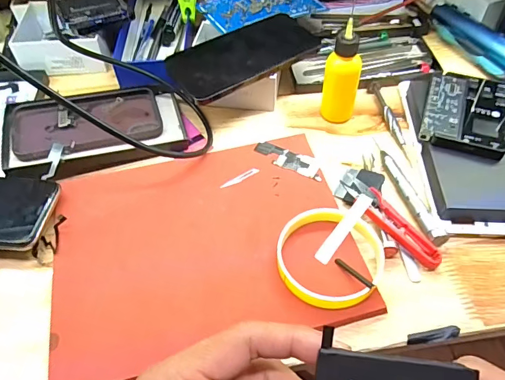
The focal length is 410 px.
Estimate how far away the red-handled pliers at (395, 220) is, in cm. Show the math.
Edges: (342, 180), (433, 270)
Physical span across the line of sight ≈ 11.0 cm
Apparent span = sqrt((433 - 342)^2 + (270 - 180)^2) = 128 px
Depth = focal length * physical span / apparent span = 410 * 11.0 / 128 = 35.2 cm
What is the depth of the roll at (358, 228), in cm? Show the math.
Edges: (276, 258), (384, 258)
Physical span across the line of sight ≈ 8.7 cm
Apparent span = 384 - 276 = 108 px
Depth = focal length * physical span / apparent span = 410 * 8.7 / 108 = 33.0 cm
